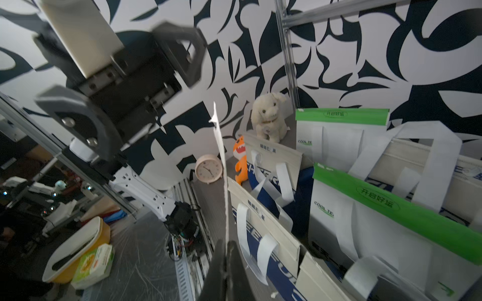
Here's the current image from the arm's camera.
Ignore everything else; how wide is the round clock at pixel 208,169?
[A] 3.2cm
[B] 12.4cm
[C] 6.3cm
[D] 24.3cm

[B] 12.4cm

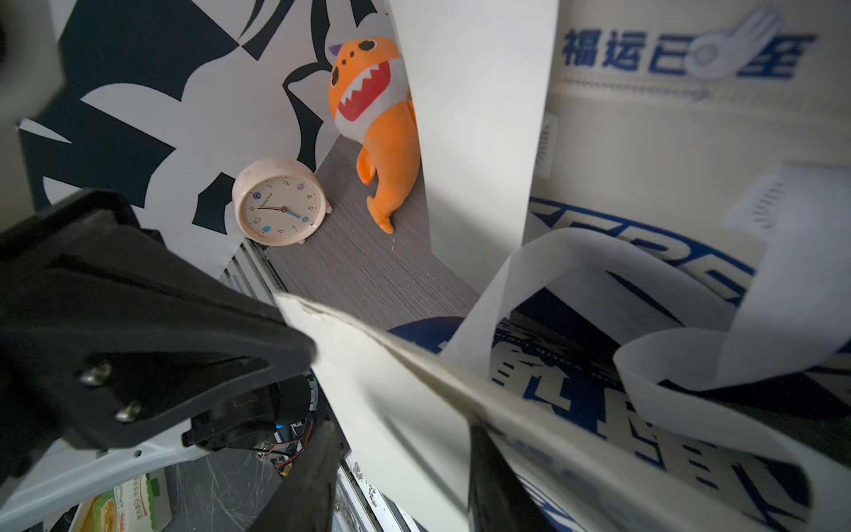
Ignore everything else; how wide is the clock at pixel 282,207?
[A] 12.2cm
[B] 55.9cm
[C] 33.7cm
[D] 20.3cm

[A] 12.2cm

